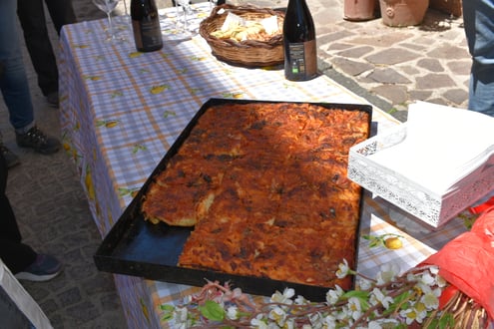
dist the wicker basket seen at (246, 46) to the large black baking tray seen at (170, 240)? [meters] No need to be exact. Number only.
0.8
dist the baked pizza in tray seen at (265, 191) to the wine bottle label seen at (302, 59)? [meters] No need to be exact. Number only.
0.6
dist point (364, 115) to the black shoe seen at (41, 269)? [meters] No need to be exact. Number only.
1.2
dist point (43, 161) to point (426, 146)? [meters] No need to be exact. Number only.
2.0
